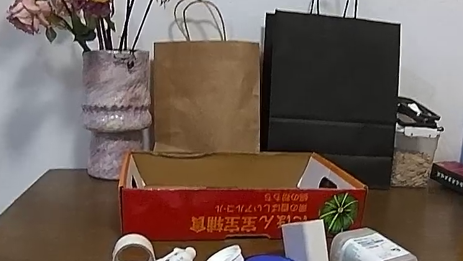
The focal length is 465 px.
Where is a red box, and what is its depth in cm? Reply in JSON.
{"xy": [242, 213], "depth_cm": 58.9}
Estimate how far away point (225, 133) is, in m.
0.876
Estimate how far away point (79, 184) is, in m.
0.826
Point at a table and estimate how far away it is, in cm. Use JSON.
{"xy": [48, 238], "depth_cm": 58.8}
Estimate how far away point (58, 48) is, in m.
0.904
